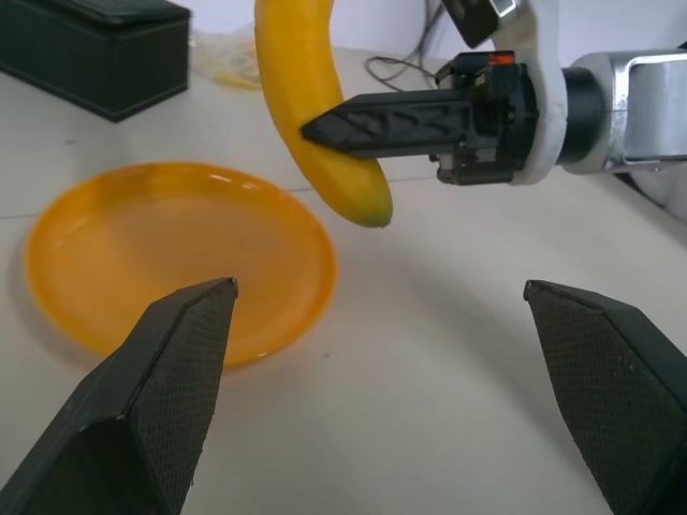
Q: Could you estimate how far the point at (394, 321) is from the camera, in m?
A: Looks like 0.307 meters.
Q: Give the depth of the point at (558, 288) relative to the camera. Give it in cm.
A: It's roughly 9.2 centimeters from the lens.
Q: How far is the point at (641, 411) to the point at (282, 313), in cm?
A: Approximately 23.2 centimeters.
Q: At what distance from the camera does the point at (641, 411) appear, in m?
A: The depth is 0.063 meters.
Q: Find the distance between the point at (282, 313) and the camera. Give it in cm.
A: Its depth is about 27.9 centimeters.
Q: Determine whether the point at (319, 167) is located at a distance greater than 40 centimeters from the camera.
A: no
